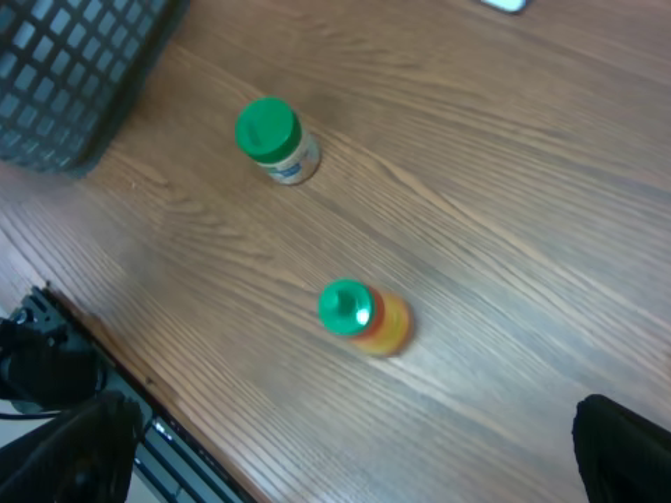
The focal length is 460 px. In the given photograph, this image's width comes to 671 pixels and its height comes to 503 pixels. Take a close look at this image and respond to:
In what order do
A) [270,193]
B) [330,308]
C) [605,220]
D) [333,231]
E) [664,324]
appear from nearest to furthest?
[330,308]
[664,324]
[605,220]
[333,231]
[270,193]

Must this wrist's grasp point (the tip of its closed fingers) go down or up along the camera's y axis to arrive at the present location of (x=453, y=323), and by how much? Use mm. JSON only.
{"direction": "down", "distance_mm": 37}

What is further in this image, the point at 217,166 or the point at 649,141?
the point at 217,166

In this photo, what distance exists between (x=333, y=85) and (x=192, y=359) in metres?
0.366

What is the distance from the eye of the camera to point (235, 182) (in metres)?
0.567

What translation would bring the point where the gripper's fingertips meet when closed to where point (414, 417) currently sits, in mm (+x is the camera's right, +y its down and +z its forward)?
(71, 126, 341)

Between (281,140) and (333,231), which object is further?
(333,231)

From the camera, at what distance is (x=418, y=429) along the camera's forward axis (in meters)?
0.431

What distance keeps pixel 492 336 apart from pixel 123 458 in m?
0.392

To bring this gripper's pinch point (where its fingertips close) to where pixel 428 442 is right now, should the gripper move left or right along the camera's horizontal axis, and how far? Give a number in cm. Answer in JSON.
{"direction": "right", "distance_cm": 8.3}

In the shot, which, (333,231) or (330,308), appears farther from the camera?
(333,231)

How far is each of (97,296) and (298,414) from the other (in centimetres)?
30.7

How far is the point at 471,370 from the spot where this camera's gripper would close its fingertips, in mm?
367

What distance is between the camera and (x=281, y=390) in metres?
0.483

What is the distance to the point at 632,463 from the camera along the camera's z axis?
2.87 inches

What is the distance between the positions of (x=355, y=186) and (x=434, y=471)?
0.304 metres

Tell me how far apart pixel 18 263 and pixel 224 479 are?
42.3 cm

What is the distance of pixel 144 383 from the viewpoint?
0.536 metres

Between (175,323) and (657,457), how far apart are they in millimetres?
535

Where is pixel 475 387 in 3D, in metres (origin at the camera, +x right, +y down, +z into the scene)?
(0.134, 0.130, 0.424)

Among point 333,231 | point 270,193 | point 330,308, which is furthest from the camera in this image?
point 270,193

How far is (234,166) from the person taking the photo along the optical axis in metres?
0.573

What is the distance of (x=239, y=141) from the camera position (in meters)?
0.475

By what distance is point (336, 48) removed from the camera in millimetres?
572

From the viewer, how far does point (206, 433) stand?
49.8 cm

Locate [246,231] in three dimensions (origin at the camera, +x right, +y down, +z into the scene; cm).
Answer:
(-10.4, -2.4, 54.5)

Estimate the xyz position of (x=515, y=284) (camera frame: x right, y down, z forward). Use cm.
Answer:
(17.7, 3.2, 43.6)
